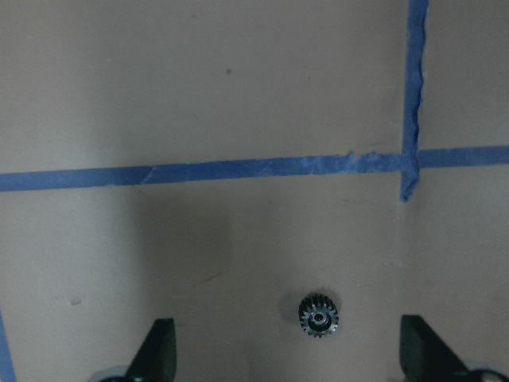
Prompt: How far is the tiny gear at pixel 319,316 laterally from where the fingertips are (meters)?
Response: Right 0.023 m.

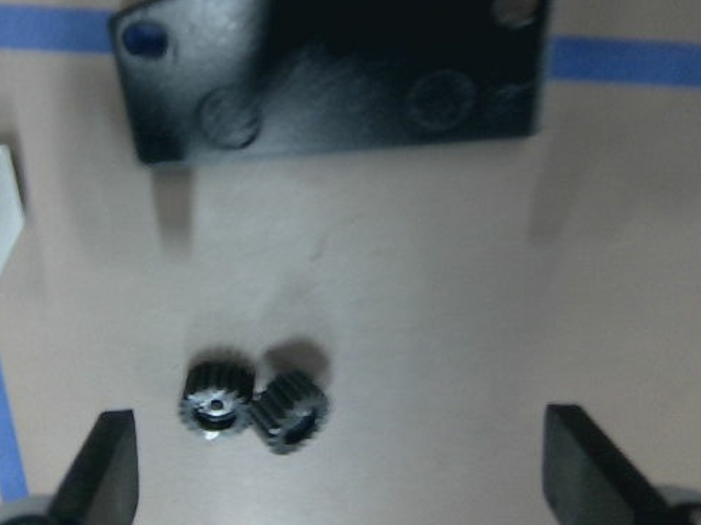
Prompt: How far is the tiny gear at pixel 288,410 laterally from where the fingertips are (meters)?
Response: Left 0.011 m.

